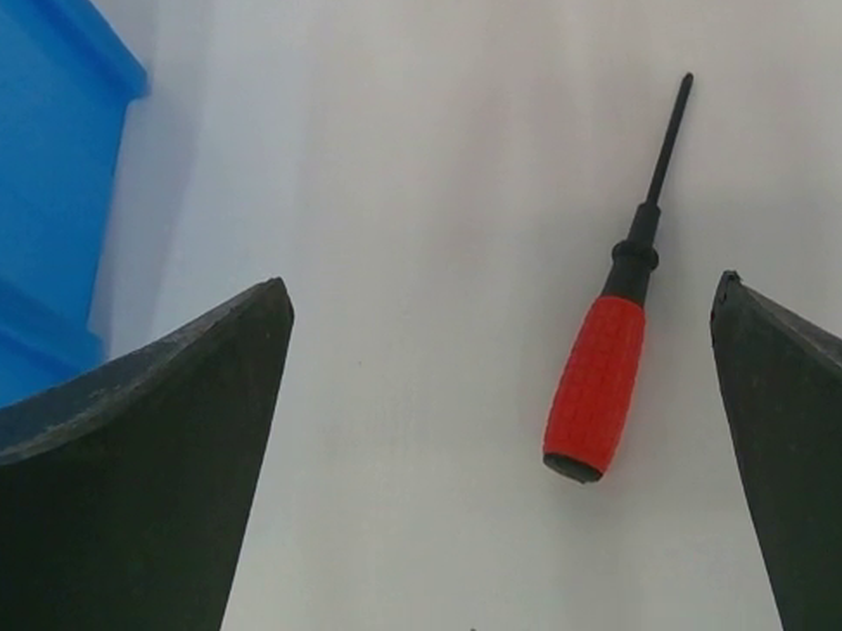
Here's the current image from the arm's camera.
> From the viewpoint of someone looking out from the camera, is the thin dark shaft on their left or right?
Right
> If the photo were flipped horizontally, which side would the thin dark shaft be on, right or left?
Left
